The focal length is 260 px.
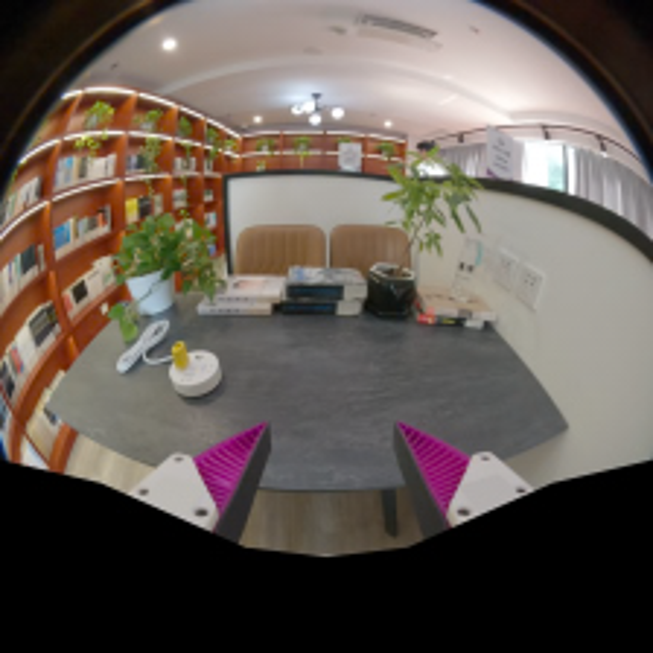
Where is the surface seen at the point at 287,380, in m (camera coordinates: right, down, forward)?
(-0.072, 0.099, 0.451)

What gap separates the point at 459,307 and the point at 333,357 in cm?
38.5

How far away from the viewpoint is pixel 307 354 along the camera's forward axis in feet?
1.705

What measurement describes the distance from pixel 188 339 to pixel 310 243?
0.719 metres

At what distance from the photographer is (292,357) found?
50.9 cm

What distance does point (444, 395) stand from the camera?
423 millimetres

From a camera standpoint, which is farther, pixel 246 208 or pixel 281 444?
pixel 246 208

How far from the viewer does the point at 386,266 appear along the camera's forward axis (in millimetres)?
689

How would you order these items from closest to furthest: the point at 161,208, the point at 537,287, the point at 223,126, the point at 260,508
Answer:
the point at 537,287
the point at 260,508
the point at 161,208
the point at 223,126

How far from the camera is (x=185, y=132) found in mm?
1901

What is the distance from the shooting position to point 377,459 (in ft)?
1.037

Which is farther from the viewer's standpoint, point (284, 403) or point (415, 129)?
point (415, 129)

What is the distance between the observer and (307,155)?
160.49 inches

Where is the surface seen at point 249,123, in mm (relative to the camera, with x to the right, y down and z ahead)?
(-1435, -3718, 3392)

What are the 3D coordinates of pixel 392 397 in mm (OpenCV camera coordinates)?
(113, 125, 421)

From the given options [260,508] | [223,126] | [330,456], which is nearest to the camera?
[330,456]

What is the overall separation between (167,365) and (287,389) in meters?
0.268

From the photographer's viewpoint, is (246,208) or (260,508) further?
(246,208)

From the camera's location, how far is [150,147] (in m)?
1.365

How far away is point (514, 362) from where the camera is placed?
0.497 meters

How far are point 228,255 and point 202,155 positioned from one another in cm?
219.7

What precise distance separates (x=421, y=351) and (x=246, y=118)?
4.611 metres

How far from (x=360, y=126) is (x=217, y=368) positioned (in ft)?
16.744
